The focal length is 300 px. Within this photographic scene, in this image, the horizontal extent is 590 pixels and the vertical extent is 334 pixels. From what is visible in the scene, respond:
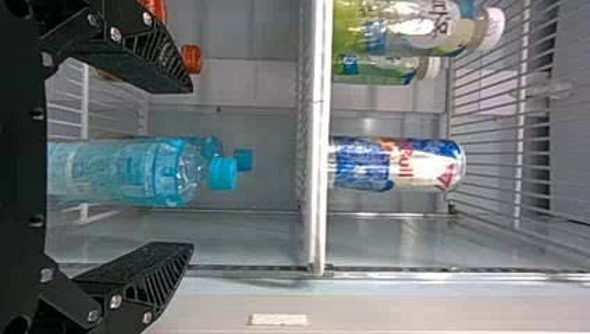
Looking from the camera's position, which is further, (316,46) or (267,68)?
(267,68)

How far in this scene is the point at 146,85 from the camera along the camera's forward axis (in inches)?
6.50

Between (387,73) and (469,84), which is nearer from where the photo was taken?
(387,73)

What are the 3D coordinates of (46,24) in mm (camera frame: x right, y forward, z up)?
(-81, 96, 45)

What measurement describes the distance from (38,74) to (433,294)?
26.2 cm

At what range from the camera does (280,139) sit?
1.839 ft

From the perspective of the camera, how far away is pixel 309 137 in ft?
0.730

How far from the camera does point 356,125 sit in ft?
1.874

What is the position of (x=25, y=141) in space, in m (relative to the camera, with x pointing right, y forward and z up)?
(-0.073, 0.080, 0.007)

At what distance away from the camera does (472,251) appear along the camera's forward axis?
0.327 m

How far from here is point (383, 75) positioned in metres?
0.407

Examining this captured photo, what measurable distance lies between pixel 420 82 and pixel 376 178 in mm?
366

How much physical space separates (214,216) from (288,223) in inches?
5.02

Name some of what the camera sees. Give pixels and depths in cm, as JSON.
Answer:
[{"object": "back blue-capped bottle", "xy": [244, 160], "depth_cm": 40.5}]

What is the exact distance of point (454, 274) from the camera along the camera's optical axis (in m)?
0.259

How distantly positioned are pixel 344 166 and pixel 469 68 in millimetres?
415

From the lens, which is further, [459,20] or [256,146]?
[256,146]

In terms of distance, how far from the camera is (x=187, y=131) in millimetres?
548
